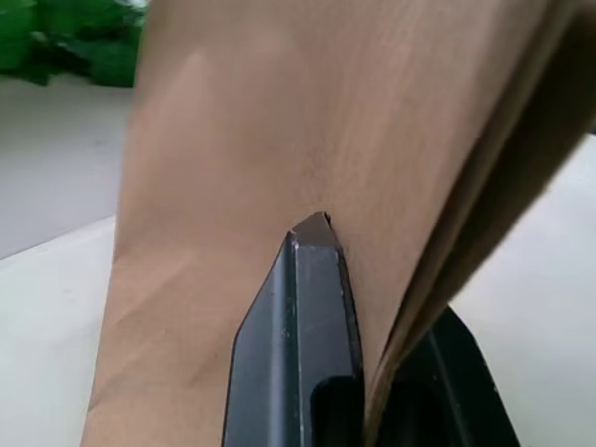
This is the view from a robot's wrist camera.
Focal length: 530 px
Distance (the paper located at column 307, row 82, the spot at column 477, row 112) - 5.6 cm
the paper located at column 307, row 82 observed depth - 11.1 cm
extra camera distance the spot at column 157, row 381 compared to the spot at column 477, row 143 - 5.3 cm
lens-to-spot at column 477, row 112 distance - 6.2 cm
